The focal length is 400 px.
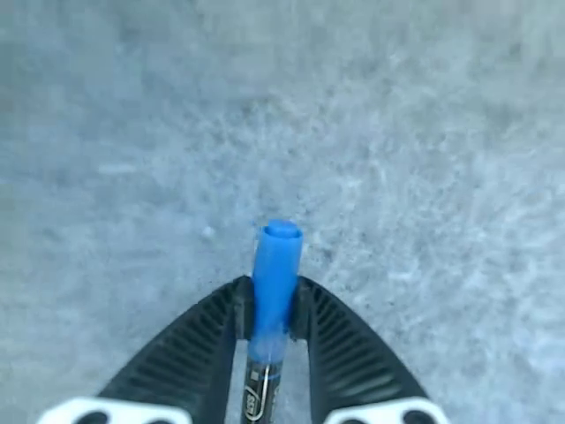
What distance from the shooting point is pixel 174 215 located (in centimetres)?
15.5

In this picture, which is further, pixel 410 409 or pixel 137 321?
pixel 137 321

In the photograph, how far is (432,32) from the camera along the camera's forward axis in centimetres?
12.8

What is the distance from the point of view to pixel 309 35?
5.26 inches

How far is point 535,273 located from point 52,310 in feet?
0.634

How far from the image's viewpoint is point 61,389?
181mm

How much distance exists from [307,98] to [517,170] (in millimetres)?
75

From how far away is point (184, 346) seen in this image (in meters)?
0.095

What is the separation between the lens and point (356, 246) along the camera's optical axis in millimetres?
147

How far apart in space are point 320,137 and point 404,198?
0.037m

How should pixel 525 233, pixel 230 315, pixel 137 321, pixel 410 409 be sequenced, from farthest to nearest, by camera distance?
pixel 137 321, pixel 525 233, pixel 230 315, pixel 410 409

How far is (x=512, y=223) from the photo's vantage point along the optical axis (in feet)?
0.450

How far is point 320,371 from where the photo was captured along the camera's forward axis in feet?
0.296

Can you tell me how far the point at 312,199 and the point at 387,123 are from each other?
37 mm

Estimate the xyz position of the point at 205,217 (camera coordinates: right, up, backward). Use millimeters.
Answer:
(-35, -2, -154)

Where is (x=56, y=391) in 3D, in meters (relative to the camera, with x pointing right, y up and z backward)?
(-0.109, -0.082, -0.182)

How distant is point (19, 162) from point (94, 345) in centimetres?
8.2

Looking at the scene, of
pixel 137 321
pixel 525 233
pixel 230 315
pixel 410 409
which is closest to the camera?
pixel 410 409

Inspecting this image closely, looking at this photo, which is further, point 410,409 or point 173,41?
point 173,41

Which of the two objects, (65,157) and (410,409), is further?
(65,157)

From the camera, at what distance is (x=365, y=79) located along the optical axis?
134 millimetres

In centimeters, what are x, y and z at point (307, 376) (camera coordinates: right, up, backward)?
(0.5, -6.6, -16.0)

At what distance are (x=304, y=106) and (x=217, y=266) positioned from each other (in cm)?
7.0
